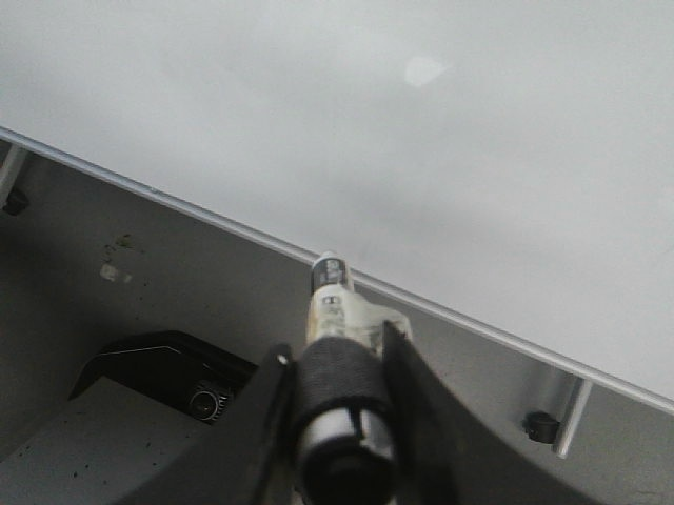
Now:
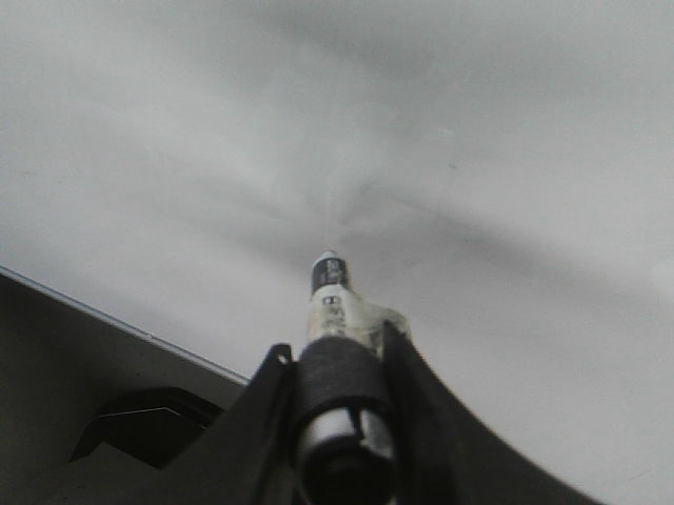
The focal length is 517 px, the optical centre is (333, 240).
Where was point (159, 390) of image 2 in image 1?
[159, 333]
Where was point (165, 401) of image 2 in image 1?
[166, 340]
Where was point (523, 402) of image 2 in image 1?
[560, 146]
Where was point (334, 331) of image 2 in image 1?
moved
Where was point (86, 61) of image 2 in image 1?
out of view
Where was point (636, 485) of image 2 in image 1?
out of view
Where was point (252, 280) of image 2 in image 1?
[266, 34]
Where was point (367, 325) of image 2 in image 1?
moved
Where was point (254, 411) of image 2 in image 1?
on the gripper
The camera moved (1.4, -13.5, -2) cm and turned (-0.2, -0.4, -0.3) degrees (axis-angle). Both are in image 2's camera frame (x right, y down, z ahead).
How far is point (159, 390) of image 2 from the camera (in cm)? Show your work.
Match in image 1: (159, 333)
Lens distortion: small
Without the rotation = (159, 333) rotated by (0.2, 0.4, 0.3) degrees = (163, 330)
Shift in y = 330 - 390 = -60 px
Pixels from centre = 330 - 240 = 90 px
Depth = (focal length × move down - pixels from centre × move ahead) / shift = (517 × (-13.5) - 90 × (-2)) / (-60) = (-6979.5 - (-180)) / (-60) = -6799.5 / (-60) = 113.3 cm
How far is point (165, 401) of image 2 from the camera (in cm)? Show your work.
Match in image 1: (166, 340)
Lens distortion: small
Without the rotation = (166, 340) rotated by (0.2, 0.4, 0.3) degrees = (170, 337)
Shift in y = 337 - 401 = -64 px
Pixels from centre = 337 - 240 = 97 px
Depth = (focal length × move down - pixels from centre × move ahead) / shift = (517 × (-13.5) - 97 × (-2)) / (-64) = (-6979.5 - (-194)) / (-64) = -6785.5 / (-64) = 106.0 cm
